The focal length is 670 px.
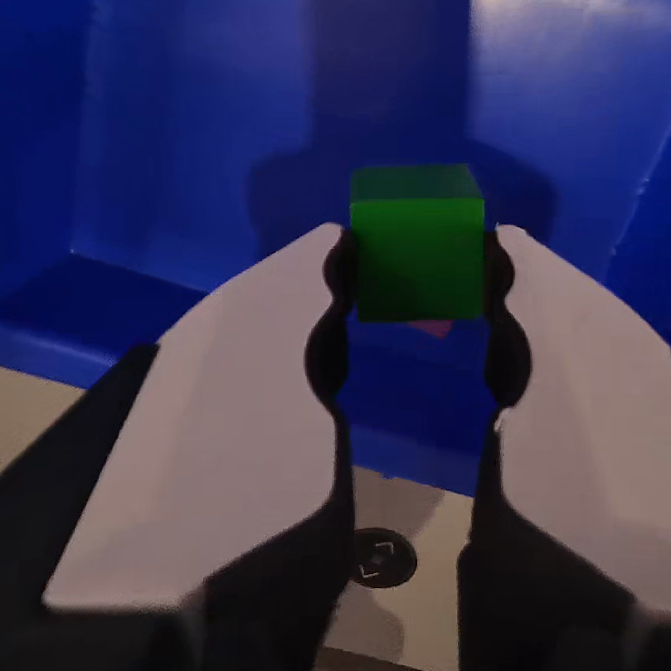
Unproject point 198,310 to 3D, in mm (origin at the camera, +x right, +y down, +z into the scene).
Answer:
(-19, -4, 104)

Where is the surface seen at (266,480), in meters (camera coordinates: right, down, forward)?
(-0.007, 0.016, 0.077)

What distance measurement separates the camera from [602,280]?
222 millimetres

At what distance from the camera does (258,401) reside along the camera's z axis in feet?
0.29

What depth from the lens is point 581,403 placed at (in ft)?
0.27

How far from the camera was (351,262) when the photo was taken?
0.12m

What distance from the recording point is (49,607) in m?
0.07

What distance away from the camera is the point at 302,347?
95 millimetres

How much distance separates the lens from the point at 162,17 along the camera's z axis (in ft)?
0.68

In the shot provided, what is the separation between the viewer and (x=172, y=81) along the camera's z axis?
21.6 centimetres

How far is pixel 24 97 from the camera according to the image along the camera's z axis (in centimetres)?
19.7

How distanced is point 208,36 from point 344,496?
0.18 meters

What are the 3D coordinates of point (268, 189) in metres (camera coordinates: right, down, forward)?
(-0.021, -0.051, 0.228)
